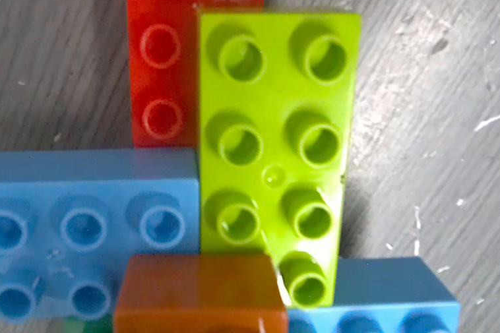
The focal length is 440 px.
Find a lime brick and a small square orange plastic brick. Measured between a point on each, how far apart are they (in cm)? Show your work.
Lime brick: pixel (276, 61), depth ≈ 8.2 cm
Small square orange plastic brick: pixel (202, 308), depth ≈ 7.6 cm
Difference in the image plane ≈ 4.3 cm
Depth difference = 8.2 - 7.6 = 0.6 cm
Total distance = sqrt(difference in the image plane^2 + depth difference^2) = sqrt(4.3^2 + 0.6^2) = 4.3 cm
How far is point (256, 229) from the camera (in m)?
0.09
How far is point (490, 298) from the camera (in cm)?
15.1
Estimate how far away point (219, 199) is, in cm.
8.9
